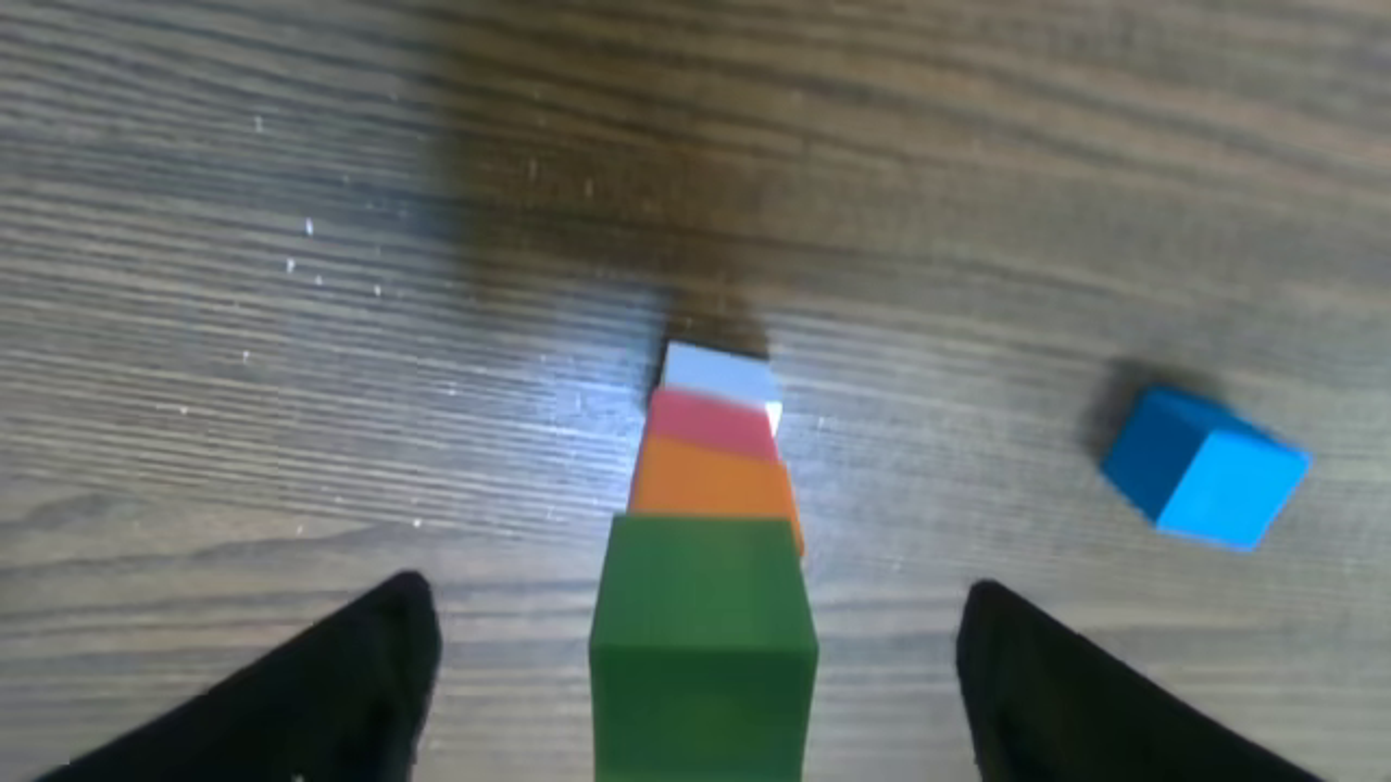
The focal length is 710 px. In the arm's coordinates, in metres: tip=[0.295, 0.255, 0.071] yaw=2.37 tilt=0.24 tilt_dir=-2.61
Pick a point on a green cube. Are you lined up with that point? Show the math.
Green cube: at (703, 648)
Going straight down, the gripper lands at: (699, 609)
Offset right in the picture ≈ 0.001 m
Offset up in the picture ≈ 0.006 m, after correcting for the viewing angle (in raw pixels, the point is below the landing spot)
Picture right, in the arm's axes = (cos(yaw), sin(yaw)) = (cos(2.37), sin(2.37)) = (-0.717, 0.697)
Picture up, in the arm's axes = (-sin(yaw), cos(yaw)) = (-0.697, -0.717)
Move = offset right × picture right + offset up × picture up = 0.001 × (-0.717, 0.697) + 0.006 × (-0.697, -0.717) = (-0.005, -0.004) m
New position = tip + move = (0.295, 0.255) + (-0.005, -0.004) = (0.290, 0.251) m
Distance to move = √((-0.005)² + (-0.004)²) = 0.006 m
Lined up (within 0.02 m)? 0.006 < 0.02, so yes
